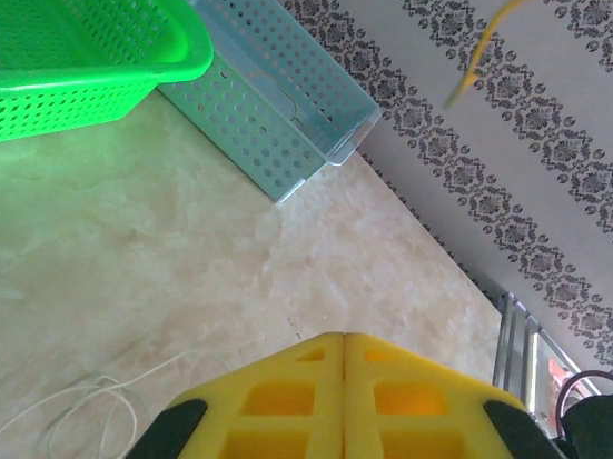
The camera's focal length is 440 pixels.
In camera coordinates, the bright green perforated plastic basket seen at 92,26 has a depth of 38 centimetres.
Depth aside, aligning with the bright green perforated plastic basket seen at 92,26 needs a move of 22 centimetres to the left and 4 centimetres up.
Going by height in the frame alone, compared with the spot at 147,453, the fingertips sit higher.
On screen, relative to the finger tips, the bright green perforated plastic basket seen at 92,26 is higher.
